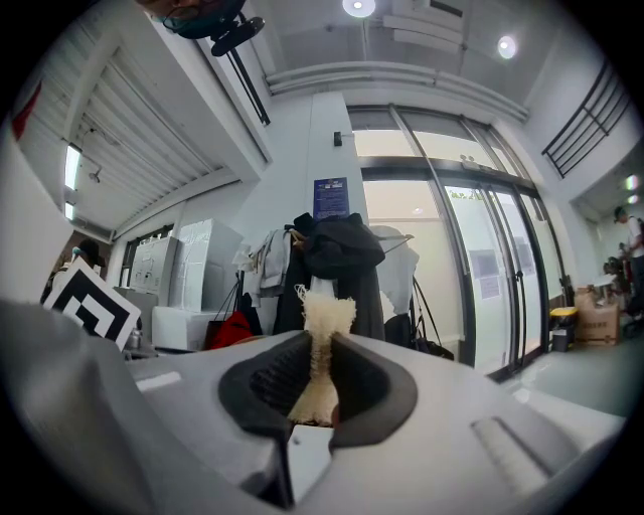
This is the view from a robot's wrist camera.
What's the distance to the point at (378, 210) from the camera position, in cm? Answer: 162.1 centimetres
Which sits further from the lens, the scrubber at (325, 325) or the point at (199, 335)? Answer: the point at (199, 335)
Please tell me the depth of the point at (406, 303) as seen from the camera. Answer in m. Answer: 0.698 metres
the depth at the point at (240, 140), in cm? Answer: 111.5 centimetres
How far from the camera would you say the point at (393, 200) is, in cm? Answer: 163.7 centimetres
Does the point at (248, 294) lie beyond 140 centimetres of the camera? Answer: no
